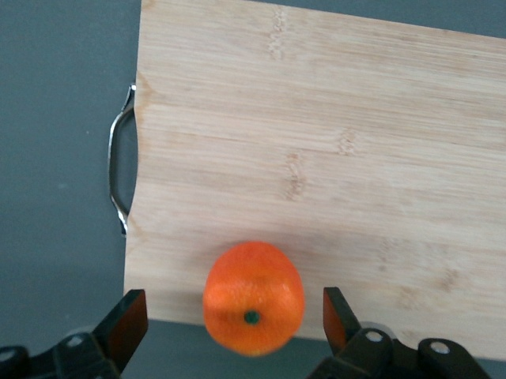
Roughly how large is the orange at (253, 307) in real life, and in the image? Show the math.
Real size ≈ 7.2 cm
Edges: (253, 242), (253, 355)
Apparent size = 355 − 242 = 113 px
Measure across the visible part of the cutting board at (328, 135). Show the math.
Real size ≈ 23.7 cm
Edges: (306, 336), (342, 15)
Apparent size = √((342 − 306)² + (336 − 15)²) = 323 px
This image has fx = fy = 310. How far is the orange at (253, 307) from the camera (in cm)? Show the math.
Depth = focal length × real size ÷ apparent size = 310 × 7.2 ÷ 113 = 19.8 cm
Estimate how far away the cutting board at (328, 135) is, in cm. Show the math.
Depth = focal length × real size ÷ apparent size = 310 × 23.7 ÷ 323 = 22.7 cm
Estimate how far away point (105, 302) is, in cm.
25.0
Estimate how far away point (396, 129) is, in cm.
21.5
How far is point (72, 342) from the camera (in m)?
0.104
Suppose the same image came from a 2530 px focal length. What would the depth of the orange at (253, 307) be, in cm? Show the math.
Depth = focal length × real size ÷ apparent size = 2530 × 7.2 ÷ 113 = 161.2 cm
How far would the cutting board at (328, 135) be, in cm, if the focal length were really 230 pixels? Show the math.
Depth = focal length × real size ÷ apparent size = 230 × 23.7 ÷ 323 = 16.9 cm
